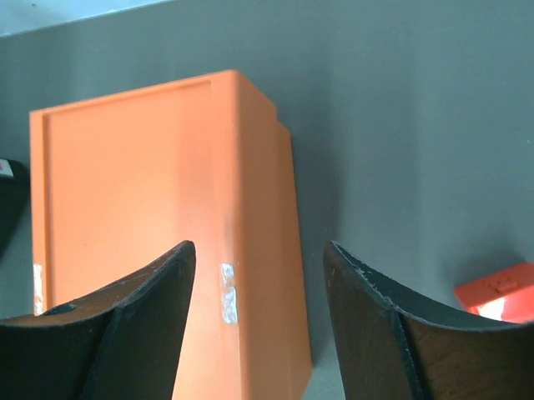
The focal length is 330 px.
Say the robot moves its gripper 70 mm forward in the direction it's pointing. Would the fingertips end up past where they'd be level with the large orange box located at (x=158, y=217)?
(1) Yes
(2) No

1

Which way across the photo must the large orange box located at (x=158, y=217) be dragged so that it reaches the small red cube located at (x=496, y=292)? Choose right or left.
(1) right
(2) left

1

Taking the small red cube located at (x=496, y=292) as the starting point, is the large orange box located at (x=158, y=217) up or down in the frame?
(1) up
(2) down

1

